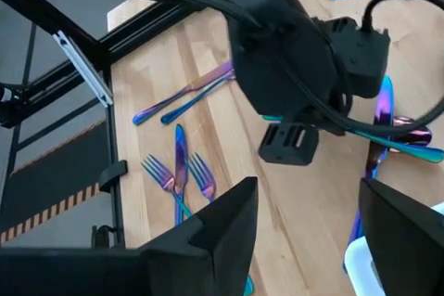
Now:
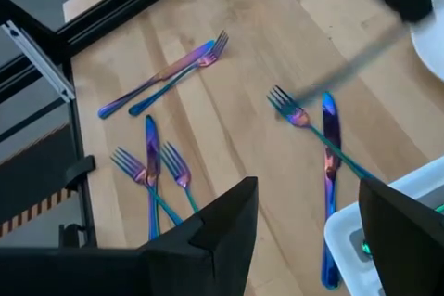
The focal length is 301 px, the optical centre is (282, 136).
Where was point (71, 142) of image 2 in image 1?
[107, 145]
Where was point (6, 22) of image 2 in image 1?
[57, 32]
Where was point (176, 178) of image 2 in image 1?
[202, 189]
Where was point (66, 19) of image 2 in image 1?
[109, 29]
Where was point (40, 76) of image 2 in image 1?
[82, 81]
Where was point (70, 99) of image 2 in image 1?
[108, 105]
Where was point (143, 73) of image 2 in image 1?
[176, 82]
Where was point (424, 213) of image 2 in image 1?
on the gripper
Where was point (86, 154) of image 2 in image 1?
[120, 158]
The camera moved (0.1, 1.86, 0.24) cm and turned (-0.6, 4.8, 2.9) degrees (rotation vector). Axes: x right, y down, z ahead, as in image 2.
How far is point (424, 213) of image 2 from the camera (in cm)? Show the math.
Same point in image 1: it moves with the camera, so can't triangulate
Depth ≈ 7.6 cm
